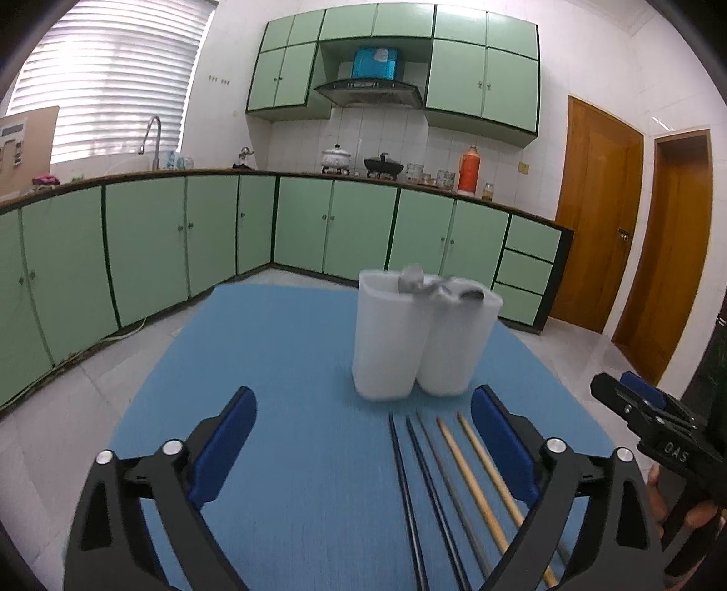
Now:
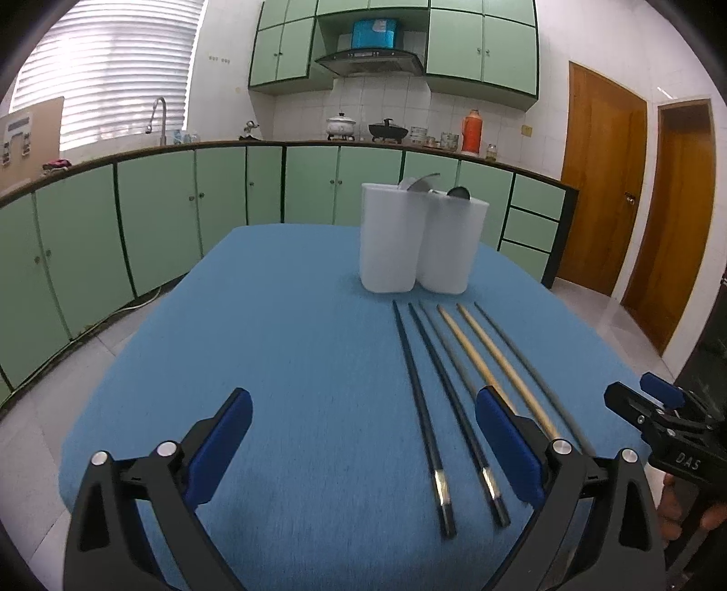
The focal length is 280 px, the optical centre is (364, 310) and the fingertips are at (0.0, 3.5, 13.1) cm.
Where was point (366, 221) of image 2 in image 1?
[365, 329]
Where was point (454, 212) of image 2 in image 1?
[463, 316]
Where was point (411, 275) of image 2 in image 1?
[410, 381]
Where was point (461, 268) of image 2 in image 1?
[466, 372]
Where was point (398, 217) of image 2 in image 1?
[401, 326]
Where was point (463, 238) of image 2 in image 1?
[473, 344]
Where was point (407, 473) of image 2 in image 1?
out of view
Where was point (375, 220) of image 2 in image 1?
[375, 328]
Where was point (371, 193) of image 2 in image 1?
[372, 299]
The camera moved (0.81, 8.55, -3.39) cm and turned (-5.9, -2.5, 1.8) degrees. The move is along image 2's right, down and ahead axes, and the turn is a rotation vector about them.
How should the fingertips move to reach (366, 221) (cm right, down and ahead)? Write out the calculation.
Same point in image 1: (365, 329)
Lens distortion: small
With the camera's turn undone = (365, 329) rotated by (5.9, 2.5, -1.8) degrees = (377, 300)
Disparity in y = 300 - 221 = 79 px
Pixels from centre = 300 - 310 = -10 px
Depth = (focal length * move down - pixels from centre * move ahead) / disparity = (280 * 8.55 - (-10) * (-3.39)) / 79 = (2394 - 33.9) / 79 = 2360.1 / 79 = 29.9 cm
Right of the camera ≈ 0.3 cm
Down from the camera ≈ -9.8 cm
Offset = (right, down, depth) - fingertips = (0.3, -9.8, 29.9) - (0.0, 3.5, 13.1) = (0.3, -13.3, 16.8) cm
Is that point where the fingertips would close? no
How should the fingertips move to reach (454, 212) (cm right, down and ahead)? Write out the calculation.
Same point in image 1: (463, 316)
Lens distortion: too large to triangulate
Depth ≈ 28.5 cm
Right of the camera ≈ 10.0 cm
Down from the camera ≈ -10.8 cm
Offset = (right, down, depth) - fingertips = (10.0, -10.8, 28.5) - (0.0, 3.5, 13.1) = (10.0, -14.3, 15.4) cm
Is that point where the fingertips would close? no
